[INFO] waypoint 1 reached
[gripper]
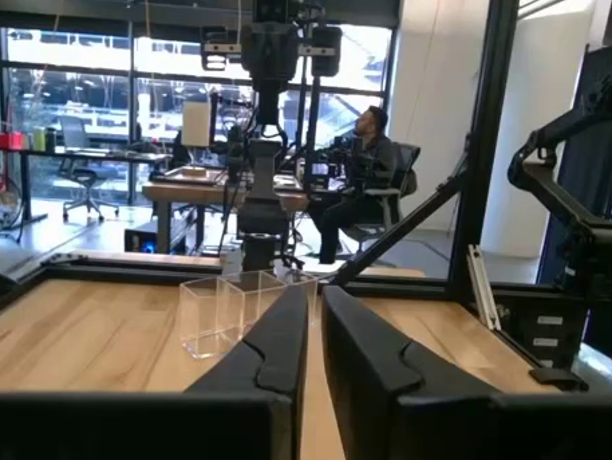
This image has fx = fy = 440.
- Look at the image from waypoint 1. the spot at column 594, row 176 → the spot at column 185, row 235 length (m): 2.56
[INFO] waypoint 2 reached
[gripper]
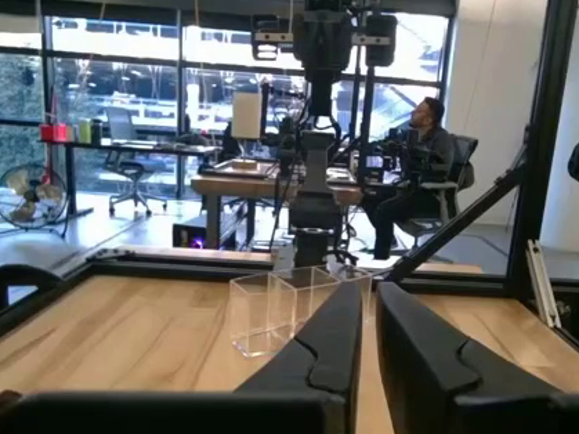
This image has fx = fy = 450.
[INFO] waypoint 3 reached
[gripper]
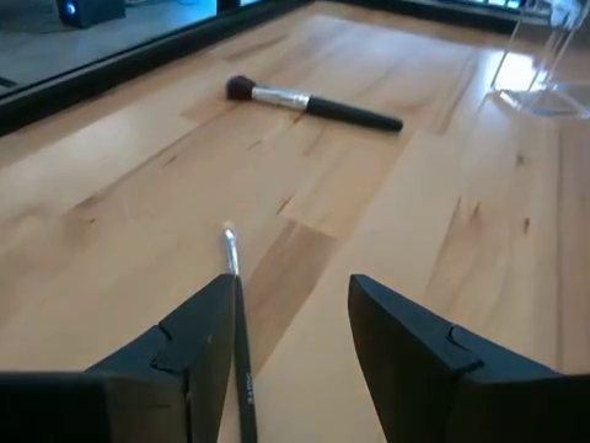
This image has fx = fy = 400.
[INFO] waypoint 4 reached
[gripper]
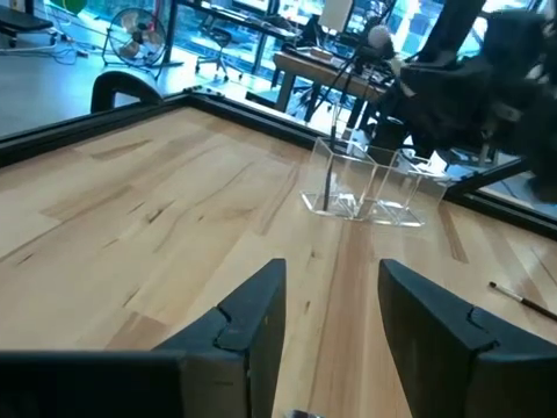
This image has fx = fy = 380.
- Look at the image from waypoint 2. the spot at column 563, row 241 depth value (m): 4.25
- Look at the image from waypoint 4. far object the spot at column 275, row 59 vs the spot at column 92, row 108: spot at column 275, row 59
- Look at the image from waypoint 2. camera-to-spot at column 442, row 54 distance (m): 4.35
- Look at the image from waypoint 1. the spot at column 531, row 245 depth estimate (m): 4.41
